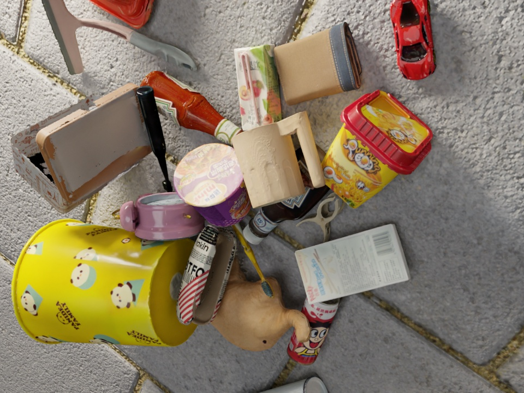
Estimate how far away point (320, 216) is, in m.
0.75
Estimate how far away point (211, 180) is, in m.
0.73
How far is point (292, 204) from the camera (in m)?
0.76
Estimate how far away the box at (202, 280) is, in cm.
82.1
